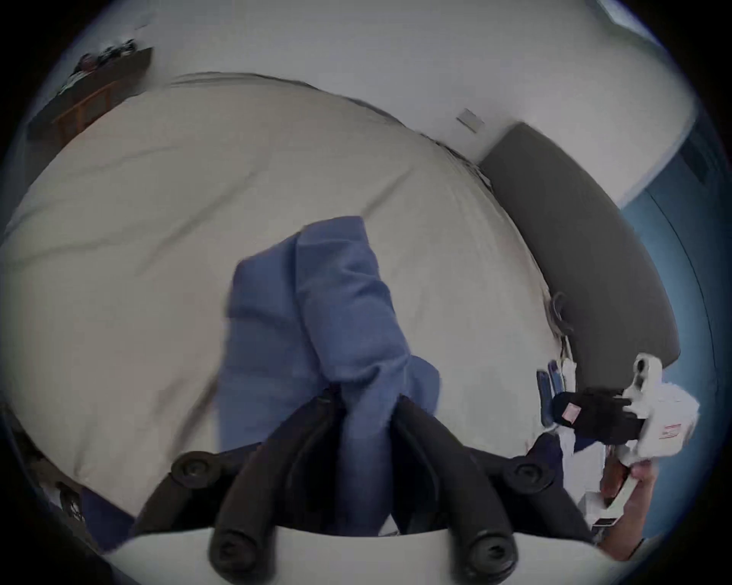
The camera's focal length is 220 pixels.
range to pixel column 405, row 232 = 0.402 m
camera depth of pixel column 467, row 210 = 0.641 m
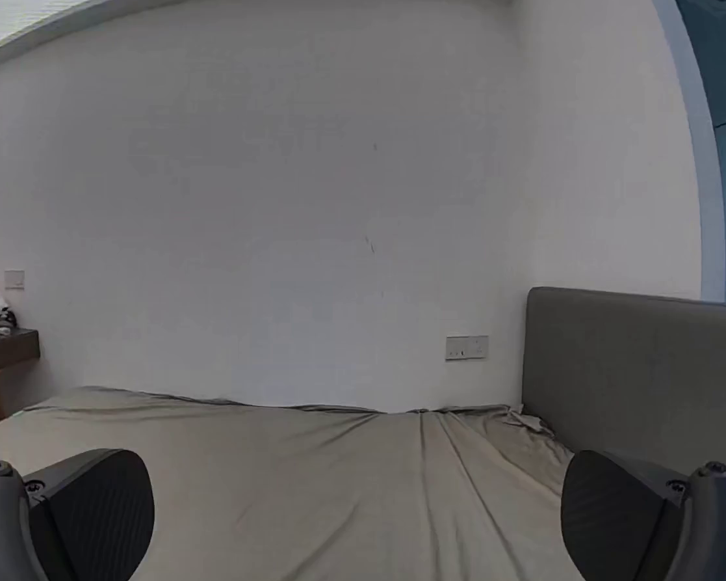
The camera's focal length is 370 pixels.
range to pixel column 99, row 373 = 1.404 m
camera depth of pixel column 363, row 406 = 1.462 m
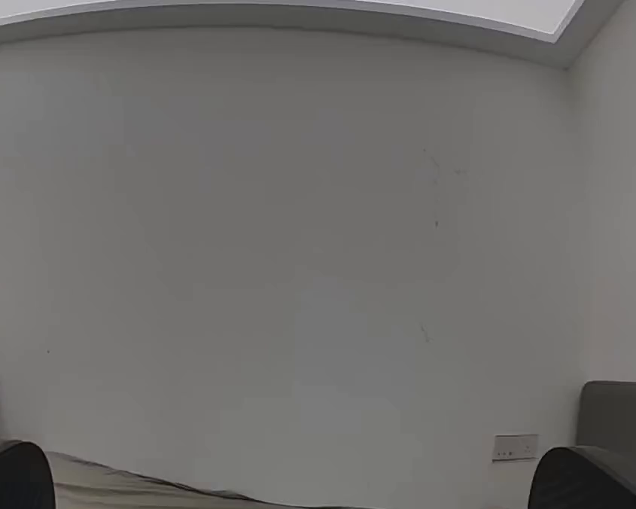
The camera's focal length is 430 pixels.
range to pixel column 358, row 98 = 1.641 m
camera depth of pixel column 337, row 199 = 1.551 m
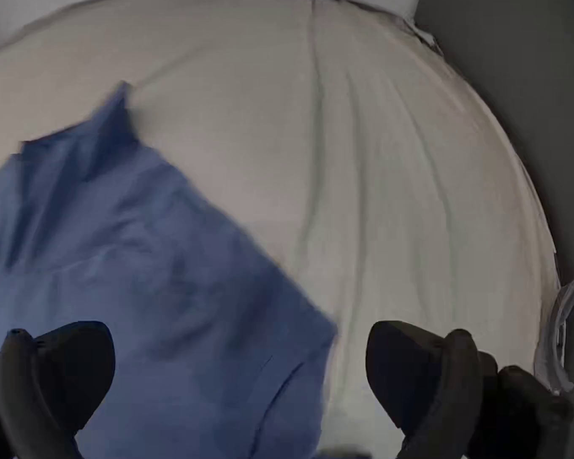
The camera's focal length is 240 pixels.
range to pixel column 229, row 166 = 0.207 m
camera depth of pixel column 93, row 206 = 0.162 m
